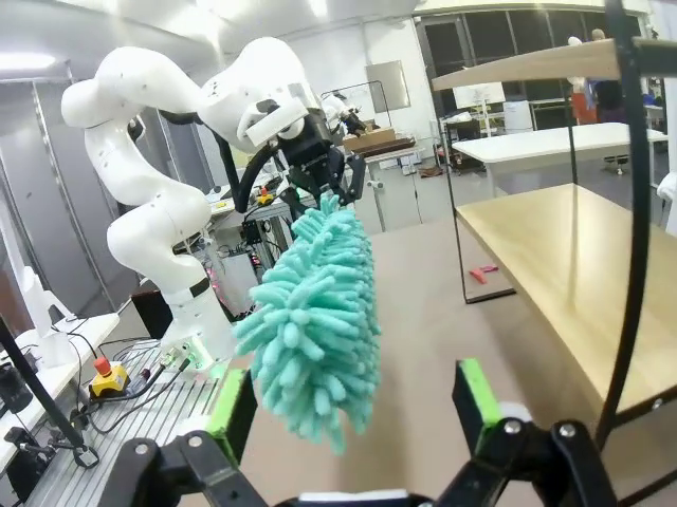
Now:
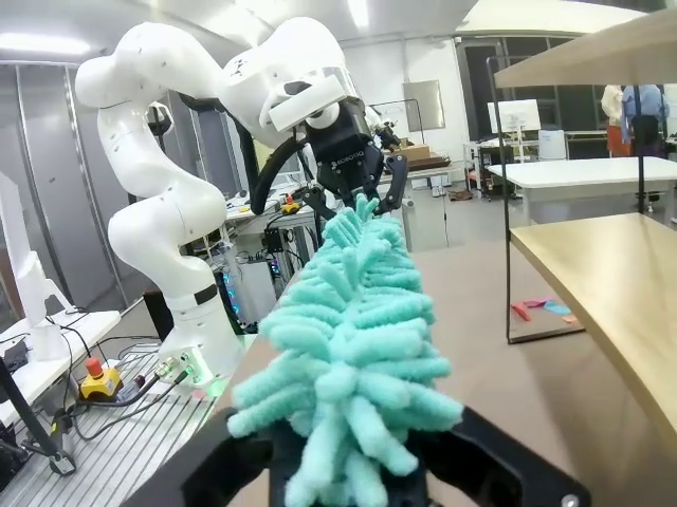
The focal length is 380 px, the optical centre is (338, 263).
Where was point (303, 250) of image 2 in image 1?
[281, 239]
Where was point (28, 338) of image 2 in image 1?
[34, 349]
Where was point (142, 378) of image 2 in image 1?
[147, 371]
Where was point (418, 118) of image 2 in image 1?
[383, 99]
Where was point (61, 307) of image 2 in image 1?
[62, 316]
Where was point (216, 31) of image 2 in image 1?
[176, 32]
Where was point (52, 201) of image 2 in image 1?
[31, 215]
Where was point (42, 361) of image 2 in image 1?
[52, 368]
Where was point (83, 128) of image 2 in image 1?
[55, 141]
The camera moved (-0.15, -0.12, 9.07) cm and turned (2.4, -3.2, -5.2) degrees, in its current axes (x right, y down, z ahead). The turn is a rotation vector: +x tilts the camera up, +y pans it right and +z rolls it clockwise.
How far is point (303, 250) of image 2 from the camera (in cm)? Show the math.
In image 1: (281, 239)
Lens distortion: small
With the camera's turn undone = (281, 239) rotated by (-2.4, 3.2, 5.2) degrees = (304, 251)
Shift in x = 304 - 303 = 1 px, too small to triangulate
Depth ~ 249.4 cm
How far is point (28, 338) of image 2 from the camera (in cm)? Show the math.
In image 1: (34, 349)
Lens distortion: too large to triangulate
Depth ~ 84.6 cm
